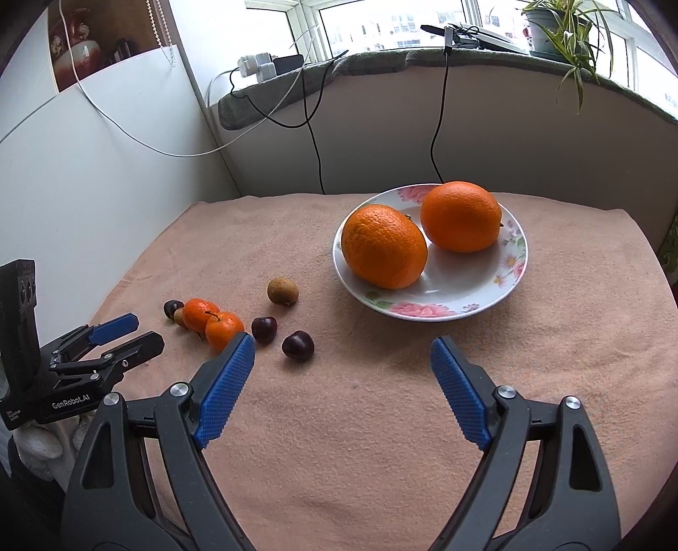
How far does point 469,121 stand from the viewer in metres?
0.343

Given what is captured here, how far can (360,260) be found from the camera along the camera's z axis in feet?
0.613

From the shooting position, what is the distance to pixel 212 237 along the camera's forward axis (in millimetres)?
376

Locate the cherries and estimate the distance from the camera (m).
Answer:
(297, 346), 0.191 m

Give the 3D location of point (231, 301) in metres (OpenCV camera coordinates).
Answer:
(-0.120, 0.037, 0.268)

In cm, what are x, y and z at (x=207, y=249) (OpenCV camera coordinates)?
(-19.9, -2.7, 35.6)

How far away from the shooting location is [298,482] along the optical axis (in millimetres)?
126

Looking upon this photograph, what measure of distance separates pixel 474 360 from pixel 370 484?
4.42 inches

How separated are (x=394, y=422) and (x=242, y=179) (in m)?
0.629

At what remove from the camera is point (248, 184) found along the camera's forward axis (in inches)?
23.94

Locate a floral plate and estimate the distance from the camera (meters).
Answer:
(513, 258), 0.185 meters

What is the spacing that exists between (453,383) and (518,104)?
44.3 cm

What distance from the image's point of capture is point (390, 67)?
1.061ft

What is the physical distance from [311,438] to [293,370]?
0.194 ft

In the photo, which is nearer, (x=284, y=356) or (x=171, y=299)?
(x=284, y=356)

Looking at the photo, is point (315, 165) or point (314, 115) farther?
point (315, 165)

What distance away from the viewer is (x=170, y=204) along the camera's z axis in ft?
1.499

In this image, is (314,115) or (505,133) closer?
(505,133)

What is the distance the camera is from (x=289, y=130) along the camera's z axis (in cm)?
46.3
